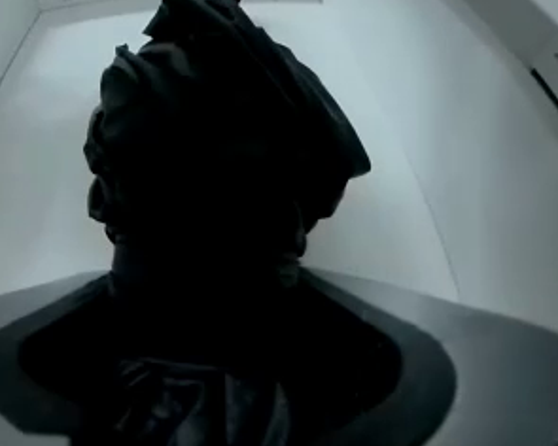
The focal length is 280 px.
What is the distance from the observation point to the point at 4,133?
136 millimetres

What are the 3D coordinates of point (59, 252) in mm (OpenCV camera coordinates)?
(-109, 22, 123)

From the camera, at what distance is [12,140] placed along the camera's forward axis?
13.6 centimetres

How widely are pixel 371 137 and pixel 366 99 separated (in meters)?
0.033

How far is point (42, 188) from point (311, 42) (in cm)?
22.3

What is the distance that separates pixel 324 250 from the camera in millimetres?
149

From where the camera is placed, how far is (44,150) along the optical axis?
13.8cm

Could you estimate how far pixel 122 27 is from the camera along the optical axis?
18.2 centimetres

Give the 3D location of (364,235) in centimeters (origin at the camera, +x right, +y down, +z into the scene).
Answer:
(4.4, 0.7, 15.4)

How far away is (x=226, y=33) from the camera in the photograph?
0.071 metres

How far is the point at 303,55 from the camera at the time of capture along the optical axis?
0.195m

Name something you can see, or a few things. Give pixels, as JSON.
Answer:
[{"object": "open white drawer", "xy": [509, 95]}, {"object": "black folded umbrella", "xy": [222, 131]}]

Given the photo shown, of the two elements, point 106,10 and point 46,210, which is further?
point 106,10

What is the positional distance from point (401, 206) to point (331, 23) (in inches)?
6.74

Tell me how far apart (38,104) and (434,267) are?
274mm

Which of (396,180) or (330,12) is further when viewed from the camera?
(330,12)

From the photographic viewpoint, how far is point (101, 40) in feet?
0.572

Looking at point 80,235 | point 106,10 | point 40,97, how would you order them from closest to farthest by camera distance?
point 80,235 < point 40,97 < point 106,10
